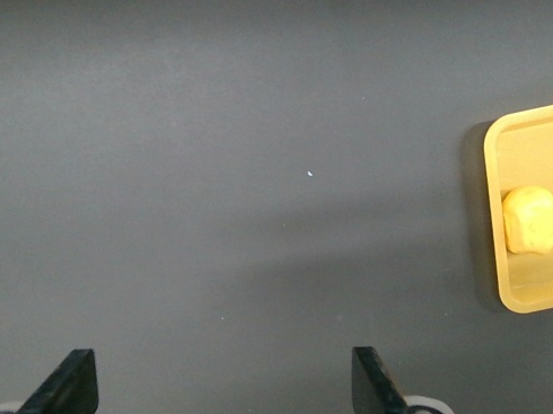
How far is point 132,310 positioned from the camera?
1.892ft

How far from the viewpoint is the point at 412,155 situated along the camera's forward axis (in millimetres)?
576

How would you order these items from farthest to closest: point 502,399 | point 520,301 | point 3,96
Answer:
point 502,399 > point 520,301 > point 3,96

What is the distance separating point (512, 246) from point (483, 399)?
9.43 inches

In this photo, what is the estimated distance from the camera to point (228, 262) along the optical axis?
22.72 inches

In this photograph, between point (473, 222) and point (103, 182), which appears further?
point (473, 222)

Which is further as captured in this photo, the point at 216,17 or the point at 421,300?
the point at 421,300

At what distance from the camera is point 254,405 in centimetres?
61.4

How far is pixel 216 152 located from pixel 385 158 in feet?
0.71

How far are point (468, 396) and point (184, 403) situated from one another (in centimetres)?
40.8

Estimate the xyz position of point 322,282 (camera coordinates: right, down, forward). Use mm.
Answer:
(61, 102, 593)

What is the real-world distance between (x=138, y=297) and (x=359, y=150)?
13.74 inches

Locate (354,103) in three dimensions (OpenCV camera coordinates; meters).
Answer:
(0.098, -0.131, 0.558)

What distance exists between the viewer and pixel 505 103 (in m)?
0.57

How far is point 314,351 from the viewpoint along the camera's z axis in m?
0.61

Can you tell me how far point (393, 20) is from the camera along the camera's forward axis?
1.791 ft

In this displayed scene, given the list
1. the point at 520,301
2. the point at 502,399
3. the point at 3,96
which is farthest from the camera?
the point at 502,399

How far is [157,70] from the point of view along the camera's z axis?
1.740ft

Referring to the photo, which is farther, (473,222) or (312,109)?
(473,222)

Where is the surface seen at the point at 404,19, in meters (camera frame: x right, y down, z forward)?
(0.157, -0.231, 0.547)

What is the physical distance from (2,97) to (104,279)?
260 mm

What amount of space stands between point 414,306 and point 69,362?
54.7 centimetres

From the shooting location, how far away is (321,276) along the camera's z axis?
1.940 feet
